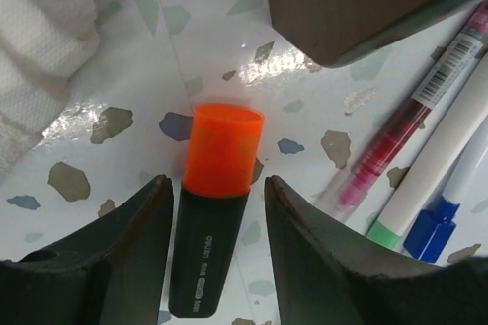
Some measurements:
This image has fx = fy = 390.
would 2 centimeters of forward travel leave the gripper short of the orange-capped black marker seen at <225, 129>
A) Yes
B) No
B) No
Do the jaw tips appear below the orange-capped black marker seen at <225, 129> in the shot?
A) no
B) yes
B) yes
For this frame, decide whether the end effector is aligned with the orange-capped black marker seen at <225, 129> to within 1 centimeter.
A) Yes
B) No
B) No
